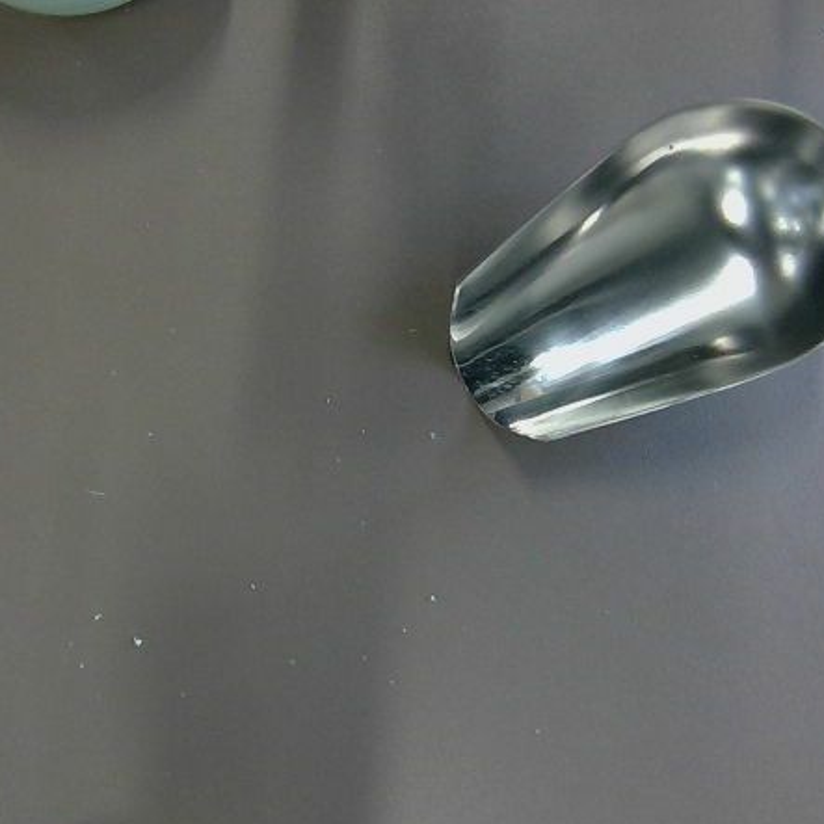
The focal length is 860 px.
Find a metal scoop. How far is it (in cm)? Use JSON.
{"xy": [707, 255], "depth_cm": 29.3}
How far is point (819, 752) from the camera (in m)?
0.305
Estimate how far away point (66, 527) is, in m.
0.350
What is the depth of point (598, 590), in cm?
32.2
